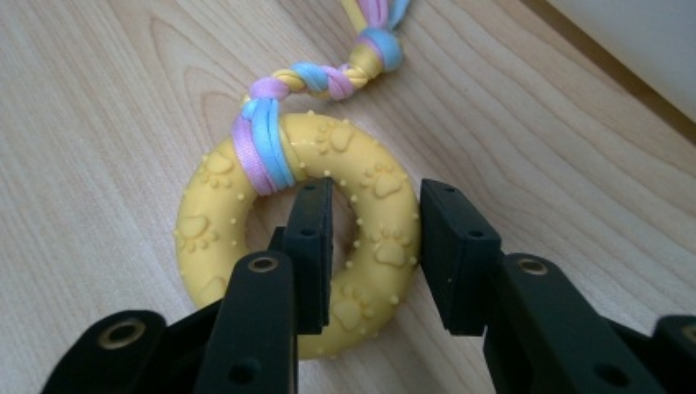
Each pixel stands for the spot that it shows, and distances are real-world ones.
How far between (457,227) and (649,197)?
8.5 centimetres

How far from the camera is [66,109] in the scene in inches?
5.40

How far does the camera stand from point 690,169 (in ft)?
0.382

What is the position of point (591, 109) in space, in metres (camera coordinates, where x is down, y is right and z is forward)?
(-0.031, 0.086, 0.124)

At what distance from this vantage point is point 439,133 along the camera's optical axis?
0.411ft

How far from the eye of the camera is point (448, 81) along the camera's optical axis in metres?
0.131

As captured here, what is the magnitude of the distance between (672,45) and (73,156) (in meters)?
0.201

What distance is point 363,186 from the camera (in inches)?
3.63

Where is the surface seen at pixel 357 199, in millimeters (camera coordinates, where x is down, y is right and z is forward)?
(1, 3, 93)

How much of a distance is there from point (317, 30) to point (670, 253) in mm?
143

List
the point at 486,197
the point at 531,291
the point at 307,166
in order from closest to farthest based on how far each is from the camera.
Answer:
1. the point at 531,291
2. the point at 307,166
3. the point at 486,197

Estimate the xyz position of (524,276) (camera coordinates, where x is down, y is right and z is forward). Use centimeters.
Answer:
(1.5, 3.3, 6.6)

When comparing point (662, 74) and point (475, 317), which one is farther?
point (662, 74)

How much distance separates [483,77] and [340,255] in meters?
0.083

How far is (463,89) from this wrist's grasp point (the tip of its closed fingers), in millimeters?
59

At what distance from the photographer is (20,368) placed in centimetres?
11.1

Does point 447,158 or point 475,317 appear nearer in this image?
point 475,317

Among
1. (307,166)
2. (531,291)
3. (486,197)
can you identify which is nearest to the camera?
(531,291)

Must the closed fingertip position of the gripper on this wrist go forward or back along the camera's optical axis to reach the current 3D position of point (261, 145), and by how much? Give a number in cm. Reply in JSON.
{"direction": "back", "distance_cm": 2.1}

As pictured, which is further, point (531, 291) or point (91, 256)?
point (91, 256)

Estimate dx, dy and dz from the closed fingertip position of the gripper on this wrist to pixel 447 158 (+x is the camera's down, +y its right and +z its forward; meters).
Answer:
(-0.020, 0.025, 0.010)

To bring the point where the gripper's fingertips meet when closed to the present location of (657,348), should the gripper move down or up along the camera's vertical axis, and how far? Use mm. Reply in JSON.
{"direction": "down", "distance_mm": 18}

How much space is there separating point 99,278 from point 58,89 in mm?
80

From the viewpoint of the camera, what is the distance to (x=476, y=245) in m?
0.071

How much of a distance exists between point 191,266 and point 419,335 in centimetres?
6.8

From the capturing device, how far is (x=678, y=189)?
0.115 m

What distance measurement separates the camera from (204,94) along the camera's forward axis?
13.5cm
